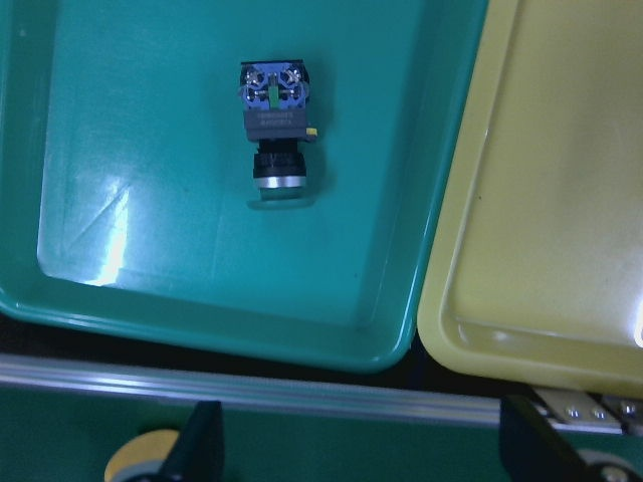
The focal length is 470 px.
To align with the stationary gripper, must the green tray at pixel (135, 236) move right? Yes
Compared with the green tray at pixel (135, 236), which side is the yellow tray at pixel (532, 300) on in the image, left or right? Right
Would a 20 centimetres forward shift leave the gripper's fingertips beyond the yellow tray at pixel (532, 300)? Yes
